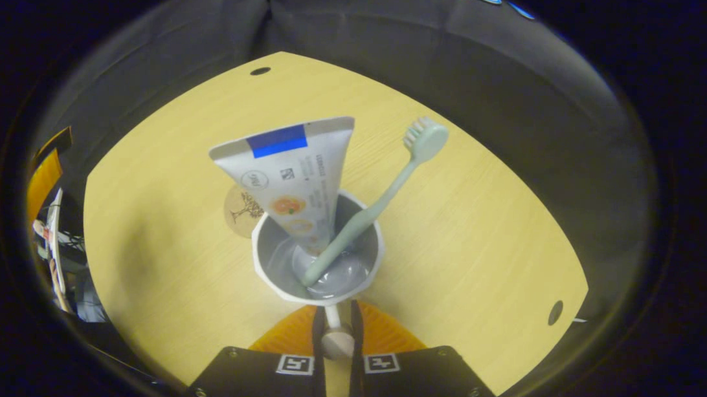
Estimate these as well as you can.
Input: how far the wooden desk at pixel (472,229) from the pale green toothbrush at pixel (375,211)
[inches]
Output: Approximately 7.3 inches
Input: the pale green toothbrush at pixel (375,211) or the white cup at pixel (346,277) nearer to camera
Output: The pale green toothbrush
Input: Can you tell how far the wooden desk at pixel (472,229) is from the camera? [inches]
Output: Approximately 9.1 inches
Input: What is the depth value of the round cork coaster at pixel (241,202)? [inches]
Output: Approximately 8.9 inches
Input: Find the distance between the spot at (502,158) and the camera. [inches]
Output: Approximately 13.8 inches
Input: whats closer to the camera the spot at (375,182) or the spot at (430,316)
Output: The spot at (430,316)
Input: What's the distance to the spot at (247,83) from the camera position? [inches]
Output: Approximately 15.3 inches
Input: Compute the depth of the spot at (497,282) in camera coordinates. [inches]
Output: Approximately 7.6 inches
